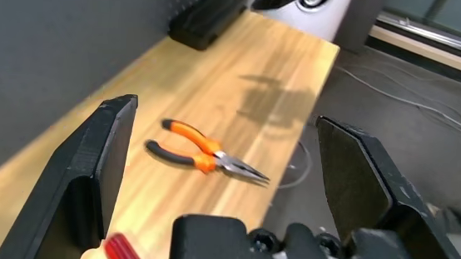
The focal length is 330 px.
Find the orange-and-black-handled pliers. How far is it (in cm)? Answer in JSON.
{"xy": [212, 157], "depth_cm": 42.8}
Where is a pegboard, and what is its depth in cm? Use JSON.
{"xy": [53, 28], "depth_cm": 35.7}
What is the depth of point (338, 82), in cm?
158.6
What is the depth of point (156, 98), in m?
0.523
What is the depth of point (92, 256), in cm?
34.4
